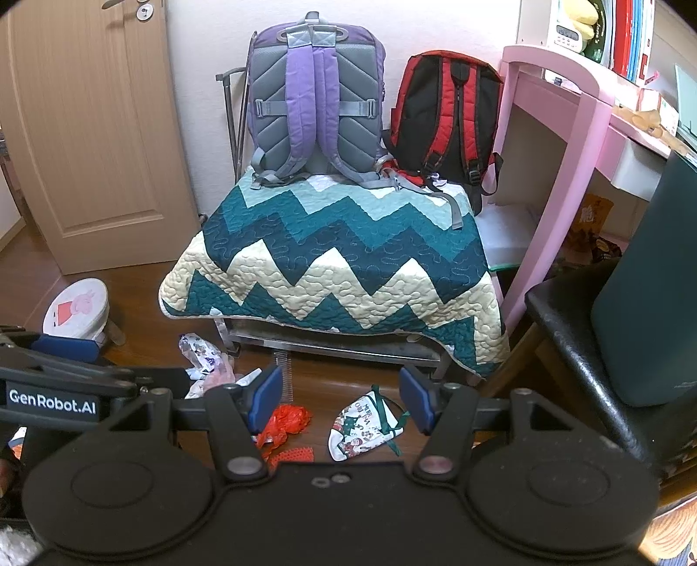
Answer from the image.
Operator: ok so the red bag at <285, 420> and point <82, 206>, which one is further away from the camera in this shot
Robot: point <82, 206>
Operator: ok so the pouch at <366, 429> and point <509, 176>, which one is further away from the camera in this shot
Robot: point <509, 176>
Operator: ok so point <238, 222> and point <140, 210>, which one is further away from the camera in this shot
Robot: point <140, 210>
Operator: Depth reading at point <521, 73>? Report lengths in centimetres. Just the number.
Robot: 57.6
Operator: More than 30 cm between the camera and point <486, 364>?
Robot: Yes.
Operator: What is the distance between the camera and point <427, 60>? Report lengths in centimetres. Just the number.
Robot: 63.7
